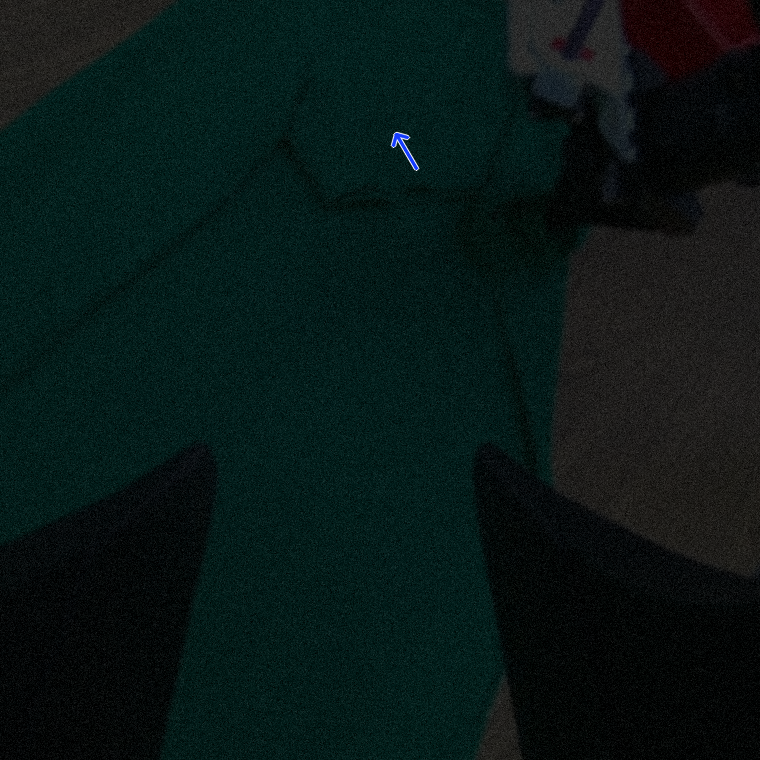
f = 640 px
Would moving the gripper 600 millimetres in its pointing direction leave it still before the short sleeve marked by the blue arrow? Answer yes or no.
No
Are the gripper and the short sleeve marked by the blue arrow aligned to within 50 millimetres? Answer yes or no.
No
